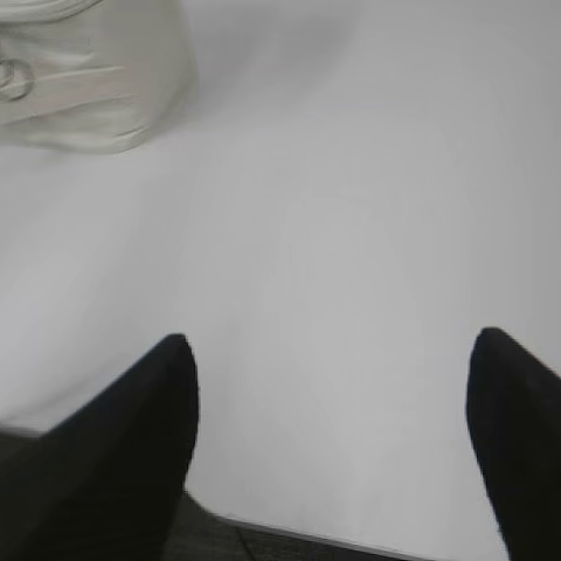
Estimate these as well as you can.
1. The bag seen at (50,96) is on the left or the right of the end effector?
left
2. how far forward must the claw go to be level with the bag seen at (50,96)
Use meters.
roughly 0.322 m
